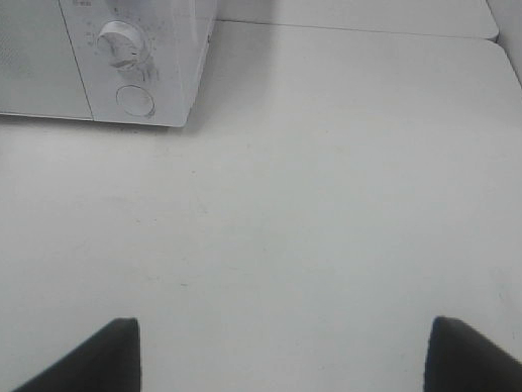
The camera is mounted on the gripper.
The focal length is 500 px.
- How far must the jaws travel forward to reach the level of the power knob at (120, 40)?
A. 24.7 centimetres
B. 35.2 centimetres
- B
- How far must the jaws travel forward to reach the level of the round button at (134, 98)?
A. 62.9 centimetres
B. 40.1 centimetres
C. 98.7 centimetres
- B
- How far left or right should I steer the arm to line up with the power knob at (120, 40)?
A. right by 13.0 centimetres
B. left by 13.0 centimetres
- B
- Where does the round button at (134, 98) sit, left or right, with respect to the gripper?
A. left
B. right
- A
